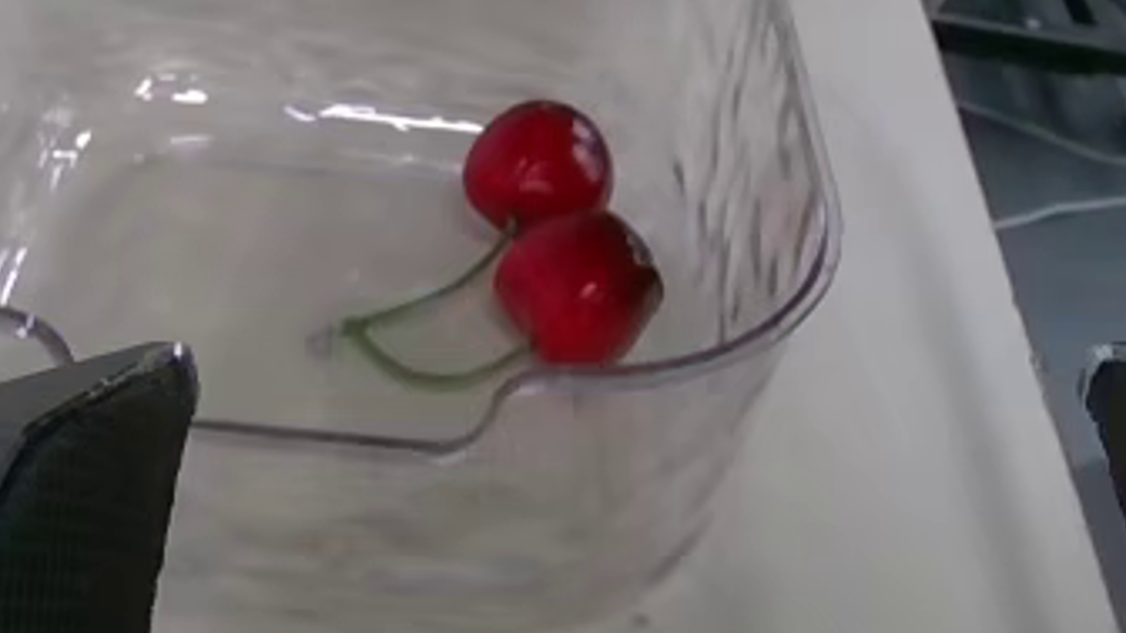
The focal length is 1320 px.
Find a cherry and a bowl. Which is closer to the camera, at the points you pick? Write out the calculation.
Cherry: at (537, 162), depth ~ 26.9 cm
Bowl: at (129, 85), depth ~ 30.0 cm
Depths: 26.9 < 30.0
Closer to the camera: cherry
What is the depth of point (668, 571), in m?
0.225
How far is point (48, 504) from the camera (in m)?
0.073
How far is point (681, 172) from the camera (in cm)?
30.6
